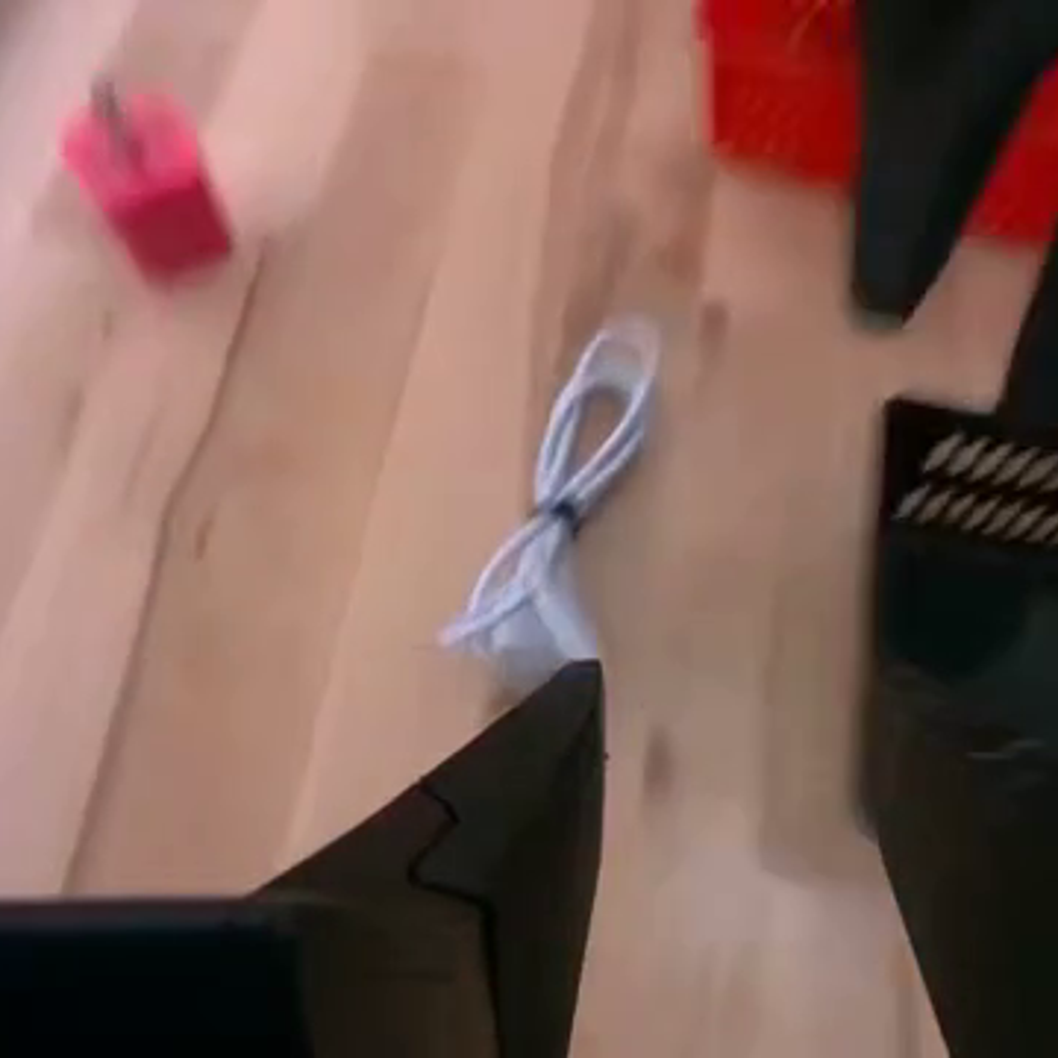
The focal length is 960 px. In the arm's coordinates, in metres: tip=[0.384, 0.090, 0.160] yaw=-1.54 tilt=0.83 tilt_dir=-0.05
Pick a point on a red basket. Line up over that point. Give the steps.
Red basket: pixel (783, 63)
Going straight down, the gripper lands at: (645, 885)
Gap right in the image ~ 0.038 m
Gap up in the image ~ 0.233 m
Image right, in the arm's axes = (cos(yaw), sin(yaw)) = (cos(-1.54), sin(-1.54)) = (0.031, -1.000)
Image up, in the arm's axes = (-sin(yaw), cos(yaw)) = (1.000, 0.031)
Move = gap right * image right + gap up * image up = 0.038 * (0.031, -1.000) + 0.233 * (1.000, 0.031) = (0.234, -0.031) m
New position = tip + move = (0.384, 0.090) + (0.234, -0.031) = (0.618, 0.059) m
Length of the move = sqrt(0.234**2 + (-0.031)**2) = 0.236 m
Lined up before moving (within 0.02 m)? 0.236 >= 0.02, so no
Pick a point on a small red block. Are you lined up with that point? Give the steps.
Small red block: pixel (136, 163)
Going straight down, the gripper lands at: (645, 885)
Gap right in the image ~ -0.151 m
Gap up in the image ~ 0.188 m
Image right, in the arm's axes = (cos(yaw), sin(yaw)) = (cos(-1.54), sin(-1.54)) = (0.031, -1.000)
Image up, in the arm's axes = (-sin(yaw), cos(yaw)) = (1.000, 0.031)
Move = gap right * image right + gap up * image up = -0.151 * (0.031, -1.000) + 0.188 * (1.000, 0.031) = (0.183, 0.157) m
New position = tip + move = (0.384, 0.090) + (0.183, 0.157) = (0.567, 0.247) m
Length of the move = sqrt(0.183**2 + 0.157**2) = 0.241 m
Lined up (within 0.02 m)? 0.241 >= 0.02, so no
